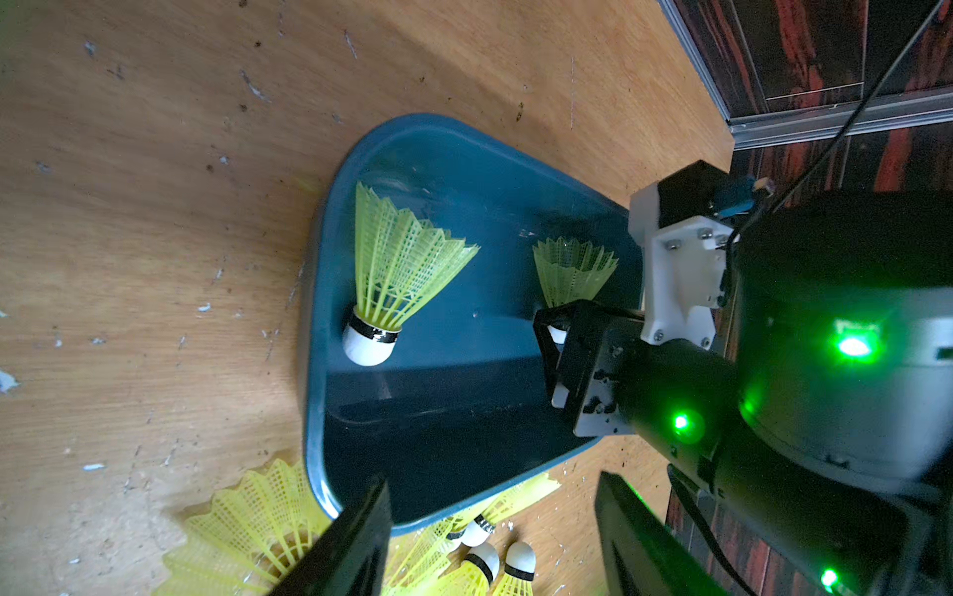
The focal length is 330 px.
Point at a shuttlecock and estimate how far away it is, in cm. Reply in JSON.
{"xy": [408, 259], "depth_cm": 15.3}
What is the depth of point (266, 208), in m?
0.15
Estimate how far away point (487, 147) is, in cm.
15.1
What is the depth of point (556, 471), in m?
0.35
